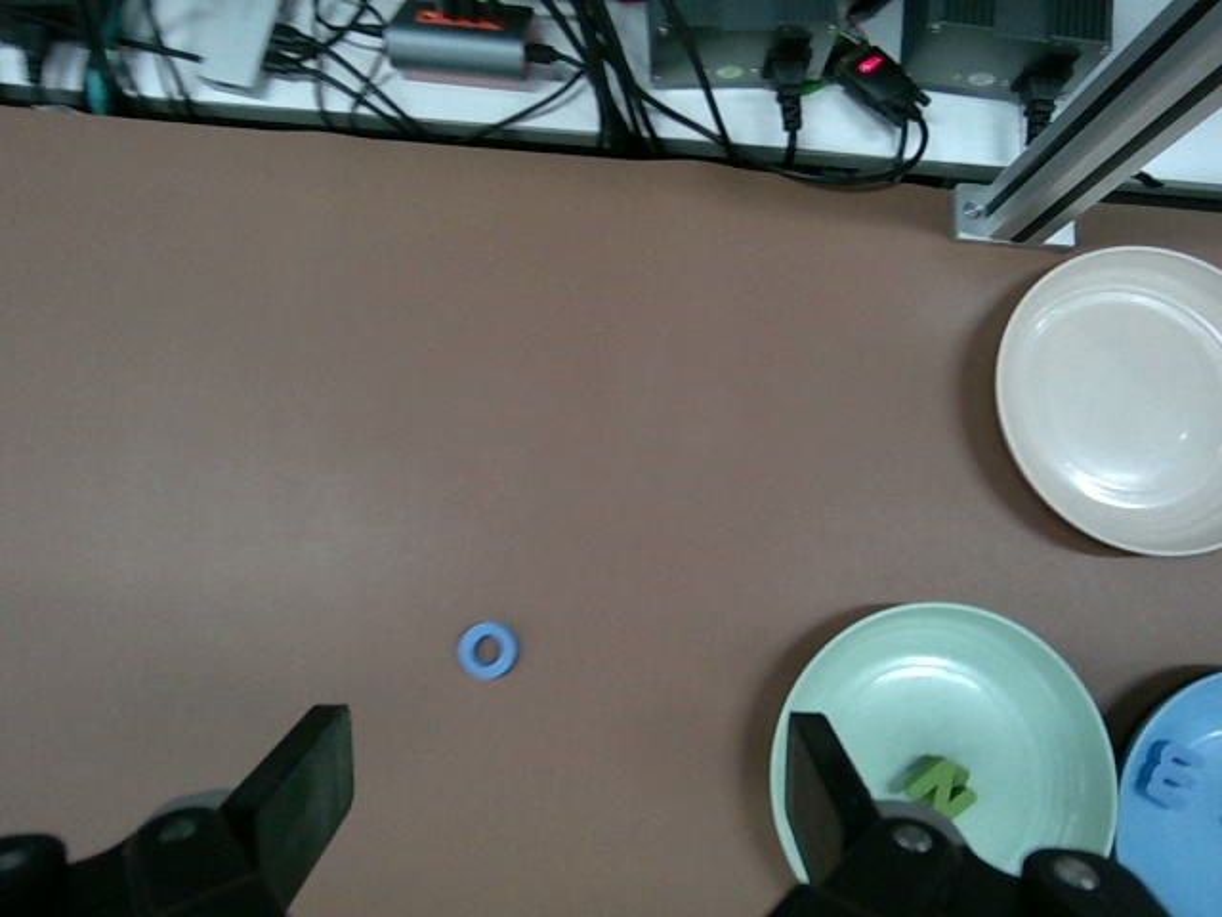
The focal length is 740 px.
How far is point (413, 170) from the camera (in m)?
0.491
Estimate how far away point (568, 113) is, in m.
0.527
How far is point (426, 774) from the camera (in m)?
0.429
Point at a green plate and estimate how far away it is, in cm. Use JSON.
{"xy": [953, 669], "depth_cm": 44.2}
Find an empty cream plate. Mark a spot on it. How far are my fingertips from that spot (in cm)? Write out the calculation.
Where the fingertips would meet: at (570, 746), depth ≈ 16.4 cm
Empty cream plate: at (1117, 402), depth ≈ 47.9 cm
Forward = object depth - fingertip depth = 47.9 - 16.4 = 31.5 cm
Right of the fingertips ≈ 33.7 cm
Down from the fingertips ≈ -10.4 cm
Straight-line distance = √(forward² + right² + down²) = √(31.5² + 33.7² + (-10.4)²) = 47.3 cm
